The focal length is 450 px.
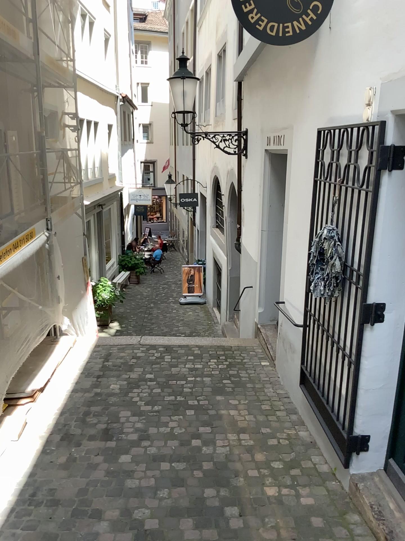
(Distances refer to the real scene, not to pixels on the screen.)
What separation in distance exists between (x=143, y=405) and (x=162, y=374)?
818mm

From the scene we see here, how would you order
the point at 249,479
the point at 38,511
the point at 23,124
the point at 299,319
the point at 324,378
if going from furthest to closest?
the point at 23,124 → the point at 299,319 → the point at 324,378 → the point at 249,479 → the point at 38,511

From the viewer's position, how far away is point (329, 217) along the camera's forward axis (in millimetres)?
3035

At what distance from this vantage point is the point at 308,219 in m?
3.72

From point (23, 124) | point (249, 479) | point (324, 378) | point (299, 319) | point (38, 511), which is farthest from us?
point (23, 124)

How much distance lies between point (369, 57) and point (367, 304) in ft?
4.45

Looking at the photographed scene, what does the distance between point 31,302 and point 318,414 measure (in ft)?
9.72

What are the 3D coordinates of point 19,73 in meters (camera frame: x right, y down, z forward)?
(-1.74, -1.84, 4.25)

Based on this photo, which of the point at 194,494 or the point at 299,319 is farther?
the point at 299,319

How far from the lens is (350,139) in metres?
2.72

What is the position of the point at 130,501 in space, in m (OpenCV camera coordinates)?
(-0.45, 1.42, 2.77)

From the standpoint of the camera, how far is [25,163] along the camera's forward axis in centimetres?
446

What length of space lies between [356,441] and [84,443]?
1.98m

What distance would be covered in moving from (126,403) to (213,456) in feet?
3.94

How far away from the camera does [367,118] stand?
246cm

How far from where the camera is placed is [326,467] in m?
3.10

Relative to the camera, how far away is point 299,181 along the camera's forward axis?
3.88 meters

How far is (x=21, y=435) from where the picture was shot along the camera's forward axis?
3527 mm

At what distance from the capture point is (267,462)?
3.19 metres

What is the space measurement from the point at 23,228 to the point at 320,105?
3043mm

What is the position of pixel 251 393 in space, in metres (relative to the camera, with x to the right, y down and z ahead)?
(0.47, 1.21, 4.41)

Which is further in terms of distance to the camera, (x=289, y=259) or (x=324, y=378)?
(x=289, y=259)
